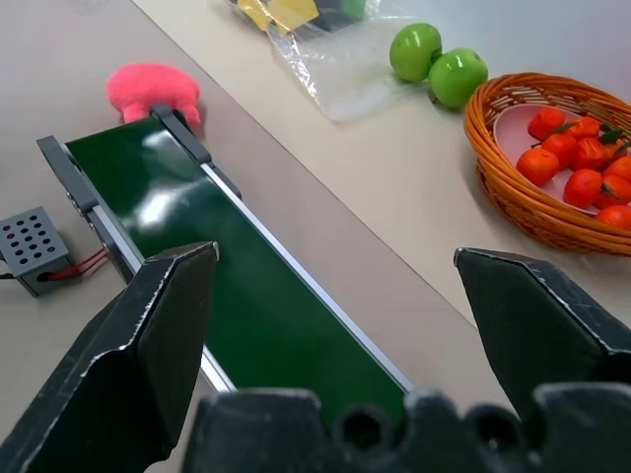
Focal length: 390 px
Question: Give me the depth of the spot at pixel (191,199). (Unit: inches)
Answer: 11.6

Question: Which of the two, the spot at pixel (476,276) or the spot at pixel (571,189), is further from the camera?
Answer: spot at pixel (571,189)

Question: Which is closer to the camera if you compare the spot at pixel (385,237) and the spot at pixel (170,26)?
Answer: spot at pixel (385,237)

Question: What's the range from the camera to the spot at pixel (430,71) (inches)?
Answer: 20.5

